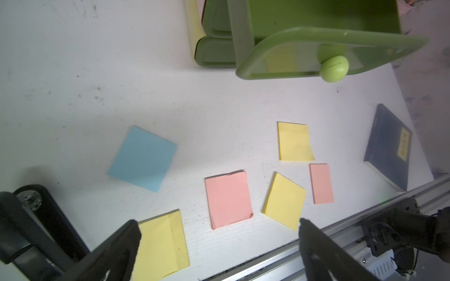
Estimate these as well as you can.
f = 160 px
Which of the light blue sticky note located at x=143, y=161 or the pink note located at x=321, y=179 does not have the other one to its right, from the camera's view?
the pink note

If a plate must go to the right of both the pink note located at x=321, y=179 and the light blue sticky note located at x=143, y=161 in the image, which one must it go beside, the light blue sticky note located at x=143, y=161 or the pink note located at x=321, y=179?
the pink note

